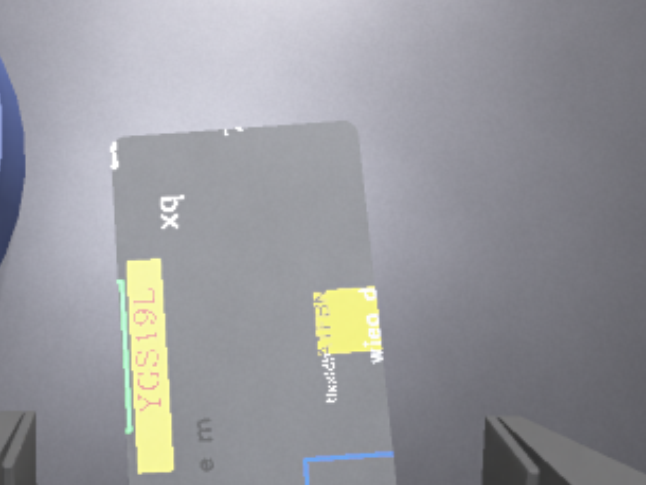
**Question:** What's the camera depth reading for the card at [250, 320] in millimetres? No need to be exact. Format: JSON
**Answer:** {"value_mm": 199}

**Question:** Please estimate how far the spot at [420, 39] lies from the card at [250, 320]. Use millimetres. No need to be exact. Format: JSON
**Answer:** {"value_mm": 73}

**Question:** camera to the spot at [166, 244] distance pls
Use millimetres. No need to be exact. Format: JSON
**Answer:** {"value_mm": 198}

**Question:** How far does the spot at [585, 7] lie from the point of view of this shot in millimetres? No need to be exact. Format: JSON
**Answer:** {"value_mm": 217}

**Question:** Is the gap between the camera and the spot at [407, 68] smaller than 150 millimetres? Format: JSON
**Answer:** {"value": false}

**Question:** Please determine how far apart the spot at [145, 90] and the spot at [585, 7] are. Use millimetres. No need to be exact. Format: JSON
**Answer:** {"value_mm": 100}

